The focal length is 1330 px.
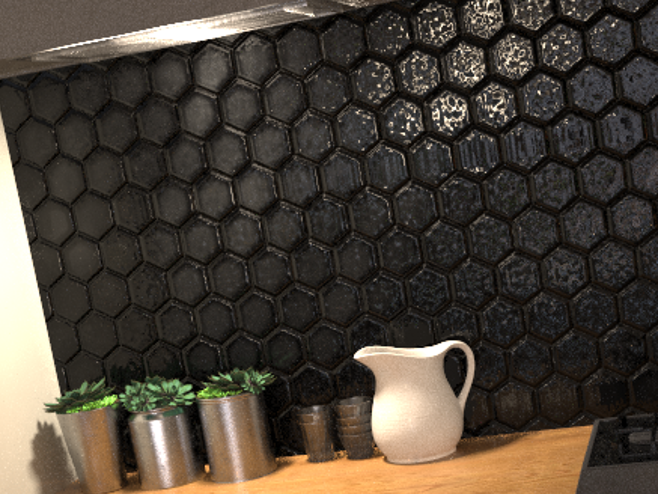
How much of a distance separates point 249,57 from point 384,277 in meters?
0.49

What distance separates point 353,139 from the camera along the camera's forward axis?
255cm

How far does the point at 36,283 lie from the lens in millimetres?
2755

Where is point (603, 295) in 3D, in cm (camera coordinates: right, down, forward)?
(51, 9, 247)

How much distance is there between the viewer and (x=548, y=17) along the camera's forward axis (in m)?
2.44

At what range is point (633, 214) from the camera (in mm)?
2438

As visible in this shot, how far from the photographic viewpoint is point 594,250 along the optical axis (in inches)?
96.9

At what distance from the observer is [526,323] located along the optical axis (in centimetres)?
251

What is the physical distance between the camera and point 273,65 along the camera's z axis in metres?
2.58

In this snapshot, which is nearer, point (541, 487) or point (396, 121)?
point (541, 487)

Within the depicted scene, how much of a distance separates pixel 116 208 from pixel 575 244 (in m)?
0.91

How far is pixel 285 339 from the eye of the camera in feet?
8.64

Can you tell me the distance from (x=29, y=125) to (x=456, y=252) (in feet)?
2.93

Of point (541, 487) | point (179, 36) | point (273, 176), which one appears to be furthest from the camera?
point (273, 176)

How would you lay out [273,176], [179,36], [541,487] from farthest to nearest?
[273,176] → [179,36] → [541,487]

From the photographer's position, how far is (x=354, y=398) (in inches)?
102

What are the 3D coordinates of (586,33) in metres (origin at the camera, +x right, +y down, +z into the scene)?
(0.46, -0.37, 2.43)

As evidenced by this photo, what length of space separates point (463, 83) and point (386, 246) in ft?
1.08

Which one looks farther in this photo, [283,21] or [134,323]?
[134,323]

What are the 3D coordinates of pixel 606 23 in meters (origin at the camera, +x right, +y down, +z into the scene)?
(0.49, -0.39, 2.41)

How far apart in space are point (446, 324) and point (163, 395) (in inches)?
22.3

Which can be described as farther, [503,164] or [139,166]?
[139,166]

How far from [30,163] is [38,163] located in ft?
0.05
